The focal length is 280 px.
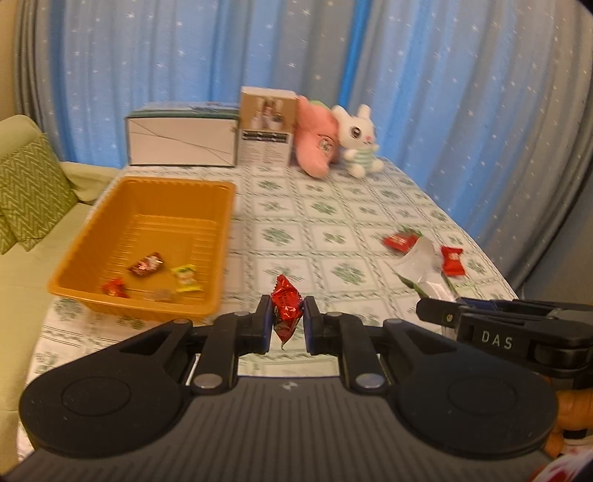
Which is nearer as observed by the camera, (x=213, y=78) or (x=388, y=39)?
(x=388, y=39)

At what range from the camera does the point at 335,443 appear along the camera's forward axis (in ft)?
0.135

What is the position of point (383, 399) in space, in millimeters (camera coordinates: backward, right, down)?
(-53, 22, 38)

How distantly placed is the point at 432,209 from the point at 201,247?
55.2cm

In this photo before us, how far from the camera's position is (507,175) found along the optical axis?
91.4 centimetres

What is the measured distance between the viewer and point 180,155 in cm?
60.4

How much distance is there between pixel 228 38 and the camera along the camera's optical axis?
30.00 inches

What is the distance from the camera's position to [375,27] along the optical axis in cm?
63.6

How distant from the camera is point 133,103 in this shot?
871 mm

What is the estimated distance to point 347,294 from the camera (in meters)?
0.384

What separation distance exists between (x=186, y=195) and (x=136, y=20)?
2.766ft

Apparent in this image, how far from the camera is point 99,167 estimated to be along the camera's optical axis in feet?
3.059

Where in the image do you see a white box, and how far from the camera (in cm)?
[182, 139], 58.2 cm

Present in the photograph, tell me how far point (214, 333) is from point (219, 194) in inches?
15.49

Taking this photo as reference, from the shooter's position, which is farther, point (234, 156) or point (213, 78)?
point (213, 78)

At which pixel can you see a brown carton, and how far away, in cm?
(267,128), 62.2 cm

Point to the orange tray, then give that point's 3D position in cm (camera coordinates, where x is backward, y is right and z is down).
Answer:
[93,244], at (-31.5, -27.3, 1.4)

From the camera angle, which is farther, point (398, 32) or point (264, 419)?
point (398, 32)

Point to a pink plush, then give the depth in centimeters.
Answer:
[319,142], 66.6 centimeters

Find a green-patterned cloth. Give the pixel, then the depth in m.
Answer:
(315, 207), 0.549 m

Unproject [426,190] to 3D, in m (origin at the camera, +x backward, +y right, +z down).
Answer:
(-1.013, 0.554, -0.179)

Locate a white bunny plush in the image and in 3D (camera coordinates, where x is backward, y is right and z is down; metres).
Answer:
(358, 137), at (-0.644, 0.170, -0.242)
